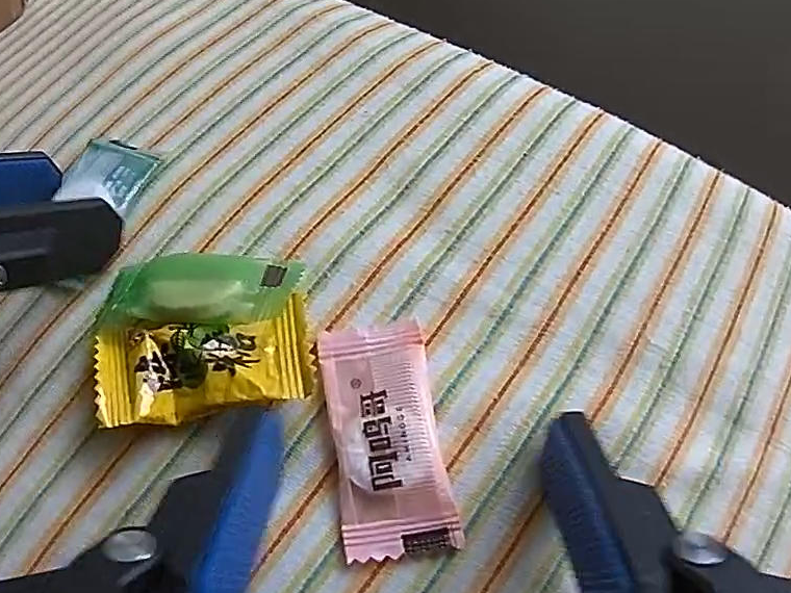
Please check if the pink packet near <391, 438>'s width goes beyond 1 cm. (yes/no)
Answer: Yes
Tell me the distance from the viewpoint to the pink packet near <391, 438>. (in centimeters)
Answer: Approx. 12.0 cm
